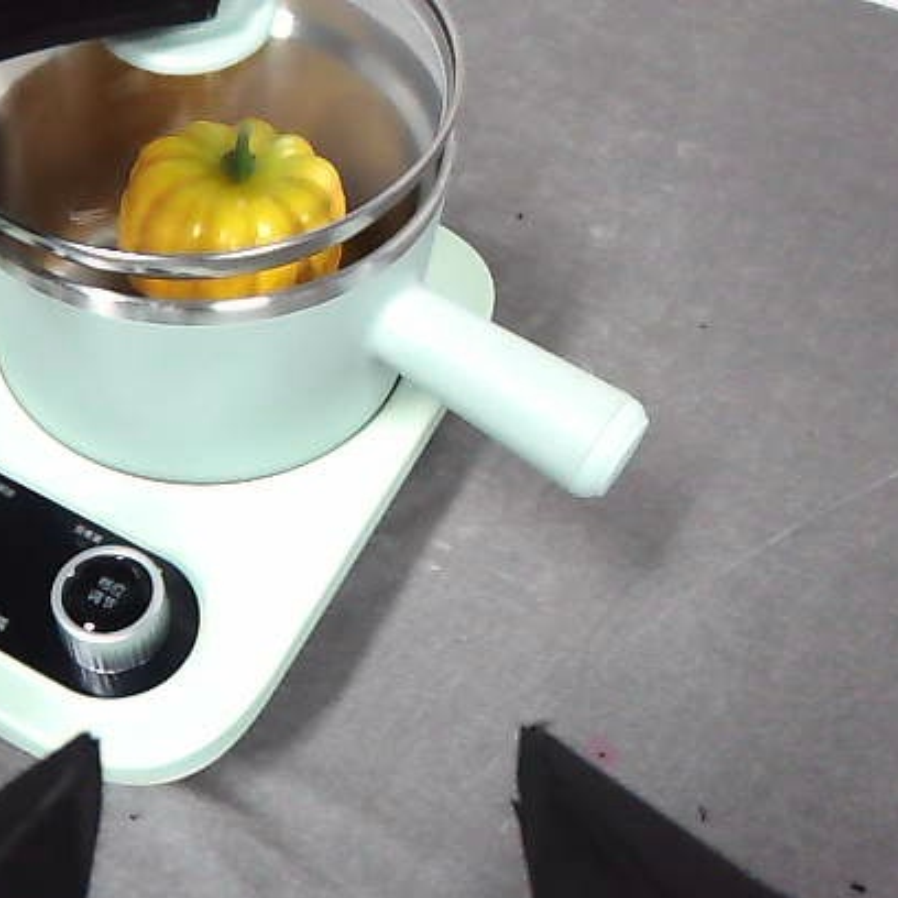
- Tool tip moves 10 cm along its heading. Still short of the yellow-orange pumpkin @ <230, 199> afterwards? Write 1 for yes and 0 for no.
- 1
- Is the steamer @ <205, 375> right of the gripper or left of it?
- left
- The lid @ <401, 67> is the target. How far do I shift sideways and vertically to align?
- 2.9 cm to the right and 9.3 cm up
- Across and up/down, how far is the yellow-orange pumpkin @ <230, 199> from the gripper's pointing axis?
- 2.6 cm to the left and 5.3 cm up
